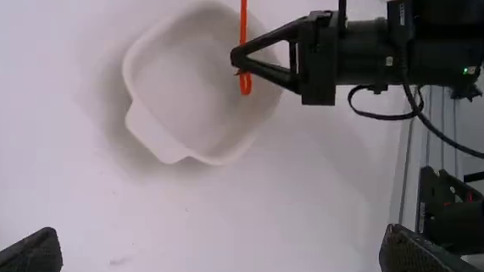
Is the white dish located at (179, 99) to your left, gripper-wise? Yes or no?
Yes.
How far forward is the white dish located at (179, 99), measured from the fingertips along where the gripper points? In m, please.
0.255 m.
